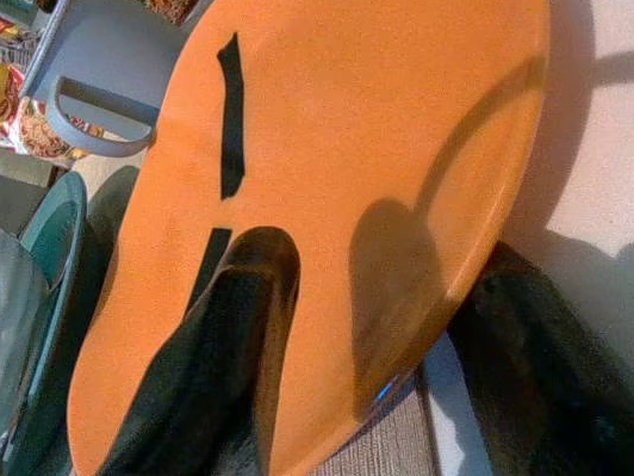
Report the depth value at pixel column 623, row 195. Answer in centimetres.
8.6 cm from the camera.
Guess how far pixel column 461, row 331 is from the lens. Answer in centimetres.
Roughly 8.2 cm.
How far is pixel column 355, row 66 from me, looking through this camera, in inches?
Close to 5.7 in.
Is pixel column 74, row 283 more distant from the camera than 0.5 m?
No.
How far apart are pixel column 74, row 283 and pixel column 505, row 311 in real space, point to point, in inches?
9.5 in
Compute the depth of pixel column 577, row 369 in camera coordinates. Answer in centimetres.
Roughly 6.2 cm from the viewpoint.
